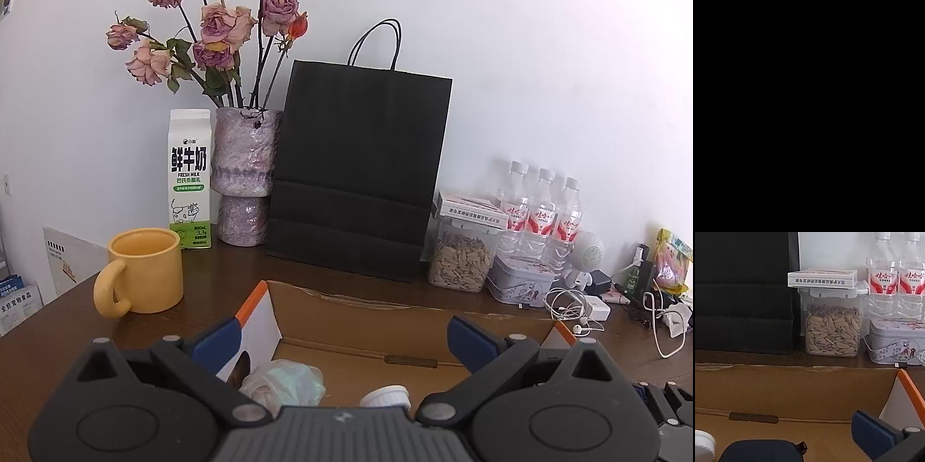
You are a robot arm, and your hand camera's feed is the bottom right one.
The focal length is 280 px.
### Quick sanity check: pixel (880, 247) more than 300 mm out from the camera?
yes

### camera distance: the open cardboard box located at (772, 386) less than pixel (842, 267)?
yes

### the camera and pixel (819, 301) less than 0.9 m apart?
yes

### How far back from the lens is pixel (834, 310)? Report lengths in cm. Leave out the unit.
47.4

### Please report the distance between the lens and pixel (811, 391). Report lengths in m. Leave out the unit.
0.303

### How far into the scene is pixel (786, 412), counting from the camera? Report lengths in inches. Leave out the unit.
12.4

